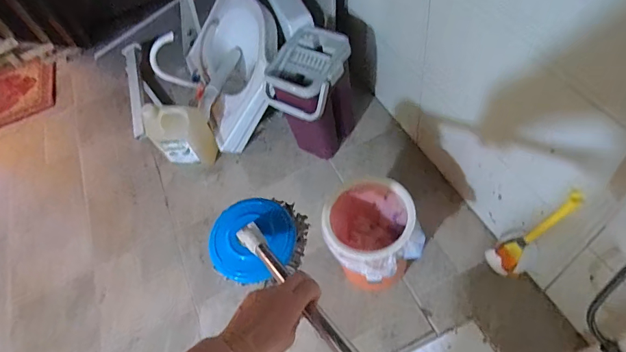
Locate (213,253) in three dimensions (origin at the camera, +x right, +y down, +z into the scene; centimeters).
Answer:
(-17.7, 13.7, 70.7)

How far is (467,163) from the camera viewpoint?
112.9cm

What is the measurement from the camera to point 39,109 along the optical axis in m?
1.839

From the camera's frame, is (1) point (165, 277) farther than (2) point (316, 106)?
Yes

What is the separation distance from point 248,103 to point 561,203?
97.7 cm

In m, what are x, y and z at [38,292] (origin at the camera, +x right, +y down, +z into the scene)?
(-0.890, 0.377, 1.293)

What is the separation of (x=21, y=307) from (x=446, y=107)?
1.449 meters

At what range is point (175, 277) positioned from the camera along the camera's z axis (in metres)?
1.286

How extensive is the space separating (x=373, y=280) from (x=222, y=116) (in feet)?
2.740

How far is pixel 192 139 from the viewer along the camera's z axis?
1.464 m

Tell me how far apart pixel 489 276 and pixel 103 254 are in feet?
4.017

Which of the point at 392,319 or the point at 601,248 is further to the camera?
the point at 392,319

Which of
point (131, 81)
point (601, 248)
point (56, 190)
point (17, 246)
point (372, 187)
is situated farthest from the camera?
point (131, 81)

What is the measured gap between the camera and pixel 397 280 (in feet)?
3.783

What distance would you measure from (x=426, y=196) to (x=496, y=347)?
467mm

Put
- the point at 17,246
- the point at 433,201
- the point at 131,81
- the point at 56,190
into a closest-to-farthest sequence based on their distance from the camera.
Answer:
the point at 433,201, the point at 17,246, the point at 56,190, the point at 131,81

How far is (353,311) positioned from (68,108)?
1565 mm

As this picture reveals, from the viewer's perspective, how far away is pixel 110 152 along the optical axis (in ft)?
5.402

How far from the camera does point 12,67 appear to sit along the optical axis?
5.989ft

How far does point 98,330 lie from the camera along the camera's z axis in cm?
123.3

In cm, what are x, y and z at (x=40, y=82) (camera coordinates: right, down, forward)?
(-136.2, -46.7, 198.9)

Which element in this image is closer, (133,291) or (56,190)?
(133,291)

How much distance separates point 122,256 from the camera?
1350 millimetres
